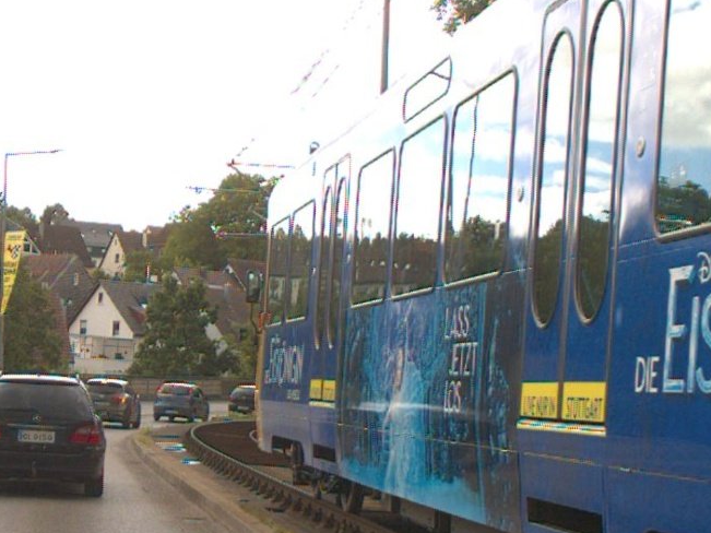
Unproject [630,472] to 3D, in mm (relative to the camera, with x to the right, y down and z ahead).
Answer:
(1180, 857, 7863)

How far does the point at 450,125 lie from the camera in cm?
1202

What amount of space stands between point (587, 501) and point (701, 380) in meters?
1.53

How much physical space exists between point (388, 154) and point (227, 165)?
30414 millimetres

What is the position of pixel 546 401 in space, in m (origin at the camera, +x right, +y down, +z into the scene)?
(0.95, 0.66, 9.12)

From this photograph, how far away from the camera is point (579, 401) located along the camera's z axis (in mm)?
8552

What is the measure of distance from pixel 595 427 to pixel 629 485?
449 mm

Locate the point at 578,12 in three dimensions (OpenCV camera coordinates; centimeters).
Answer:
(107, -118, 893)

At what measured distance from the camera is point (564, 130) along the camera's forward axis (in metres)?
9.15

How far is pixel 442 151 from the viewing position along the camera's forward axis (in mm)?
11882

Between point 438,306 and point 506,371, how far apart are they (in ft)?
6.04

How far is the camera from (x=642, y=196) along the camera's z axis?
7.97 metres

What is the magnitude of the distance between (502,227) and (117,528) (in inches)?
344

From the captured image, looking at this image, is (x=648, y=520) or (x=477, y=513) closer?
(x=648, y=520)

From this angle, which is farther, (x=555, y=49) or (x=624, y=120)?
(x=555, y=49)

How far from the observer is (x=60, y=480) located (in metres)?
21.1

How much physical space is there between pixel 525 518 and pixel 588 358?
1365mm

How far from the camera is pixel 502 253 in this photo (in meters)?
10.2

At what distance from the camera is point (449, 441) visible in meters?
11.2

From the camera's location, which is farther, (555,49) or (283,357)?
(283,357)

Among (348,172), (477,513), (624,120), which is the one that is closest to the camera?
(624,120)

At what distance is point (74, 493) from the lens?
22891 mm

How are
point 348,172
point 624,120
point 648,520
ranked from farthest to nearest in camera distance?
point 348,172 → point 624,120 → point 648,520
